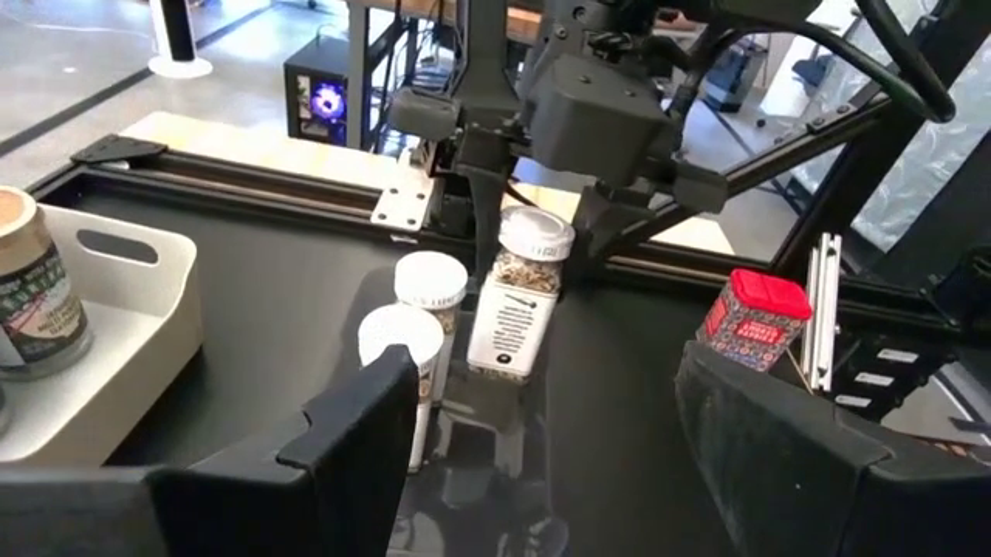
Along the approach axis, how far is the red-lidded spice box at (759, 316) ahead of the jaws?
Answer: The red-lidded spice box at (759, 316): 296 millimeters.
Is the arm lined up on the white lid at (534, 231), give or take 30 millimeters? (yes/no)
Answer: yes
Do you know how far the fingertips are from the white-lidded spice jar at (517, 299)?
Answer: Roughly 185 millimeters.
In this wrist-cam shot, is the red-lidded spice box at (759, 316) on the left or the right side of the fingers?
Answer: The answer is right.
how far do the fingers have to go forward to get to the white lid at (534, 231)
Answer: 181 millimeters ahead.
